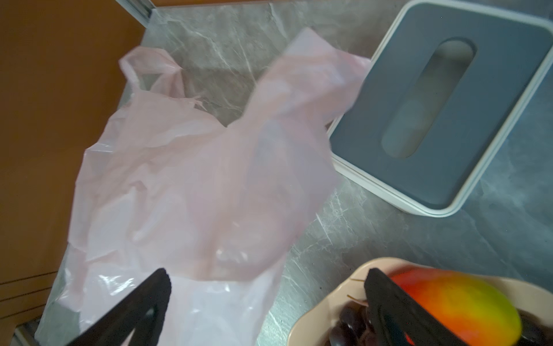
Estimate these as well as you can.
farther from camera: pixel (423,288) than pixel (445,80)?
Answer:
No
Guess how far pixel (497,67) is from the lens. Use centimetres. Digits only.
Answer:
16.7
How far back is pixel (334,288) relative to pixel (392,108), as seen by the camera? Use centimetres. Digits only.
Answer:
4.1
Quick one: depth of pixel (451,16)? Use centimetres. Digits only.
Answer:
18.6
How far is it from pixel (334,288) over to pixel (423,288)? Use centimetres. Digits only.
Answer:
11.0
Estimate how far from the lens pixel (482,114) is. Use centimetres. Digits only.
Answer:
16.4
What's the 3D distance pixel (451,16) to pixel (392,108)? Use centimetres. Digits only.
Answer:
9.9
